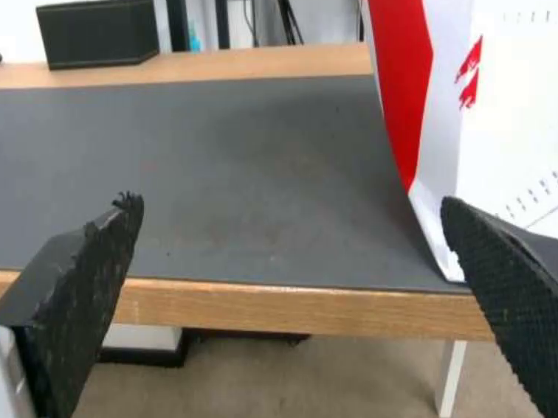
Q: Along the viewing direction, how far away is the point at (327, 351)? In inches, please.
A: 48.8 inches.
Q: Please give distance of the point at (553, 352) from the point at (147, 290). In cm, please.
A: 20.3 centimetres.
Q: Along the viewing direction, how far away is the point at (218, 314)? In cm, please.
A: 22.5 centimetres.
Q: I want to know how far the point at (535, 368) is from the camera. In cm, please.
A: 8.7 centimetres.
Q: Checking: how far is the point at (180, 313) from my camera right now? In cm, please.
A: 22.8 centimetres.
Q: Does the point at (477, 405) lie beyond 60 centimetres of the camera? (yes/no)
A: Yes.
